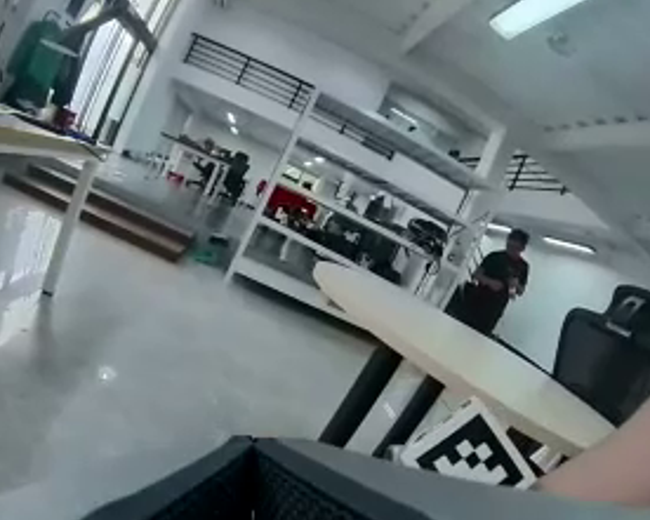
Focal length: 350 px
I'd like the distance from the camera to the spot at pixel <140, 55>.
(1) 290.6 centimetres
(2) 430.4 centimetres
2

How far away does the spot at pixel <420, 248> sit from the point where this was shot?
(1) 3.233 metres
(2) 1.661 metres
1

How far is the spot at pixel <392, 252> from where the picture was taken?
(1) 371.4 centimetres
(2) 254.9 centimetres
1

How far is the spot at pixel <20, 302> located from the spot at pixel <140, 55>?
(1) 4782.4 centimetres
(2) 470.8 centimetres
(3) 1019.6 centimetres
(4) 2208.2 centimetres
2

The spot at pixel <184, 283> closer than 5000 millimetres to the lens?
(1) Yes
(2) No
1

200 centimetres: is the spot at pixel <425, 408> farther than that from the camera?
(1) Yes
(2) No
2

